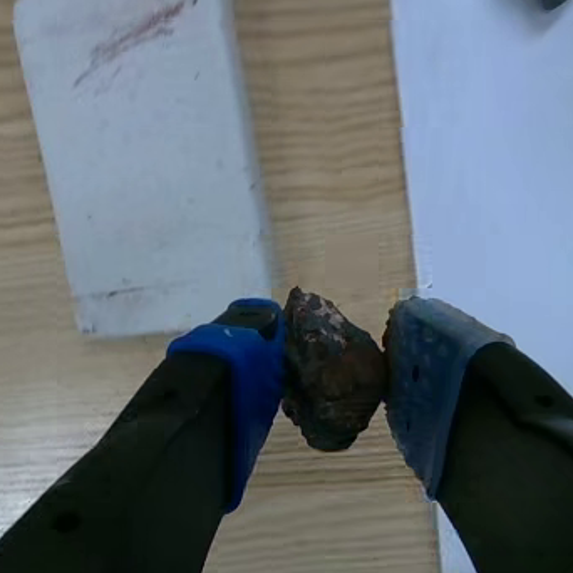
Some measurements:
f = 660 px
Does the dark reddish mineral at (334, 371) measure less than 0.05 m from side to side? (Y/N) Y.
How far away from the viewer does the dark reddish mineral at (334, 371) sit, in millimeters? Around 135 mm.
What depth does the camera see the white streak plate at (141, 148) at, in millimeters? Its depth is about 185 mm.
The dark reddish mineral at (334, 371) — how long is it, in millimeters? About 32 mm, I think.
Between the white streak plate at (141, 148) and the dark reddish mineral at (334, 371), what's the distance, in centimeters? Roughly 9.2 cm in a straight line.
